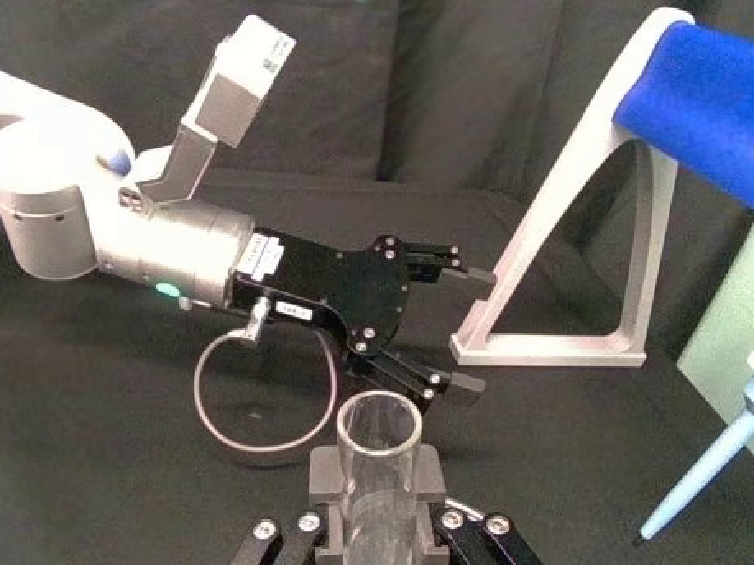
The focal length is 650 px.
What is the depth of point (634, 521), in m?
0.407
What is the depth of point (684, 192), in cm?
83.9
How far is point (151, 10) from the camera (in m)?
0.725
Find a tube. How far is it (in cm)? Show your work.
Location: (380, 424)
Opposite edges: (342, 494), (416, 494)
Size in pixels = 416 - 342 = 74 px
True size ~ 1.6 cm
Depth = focal length * true size / size in pixels = 650 * 1.6 / 74 = 14.1 cm
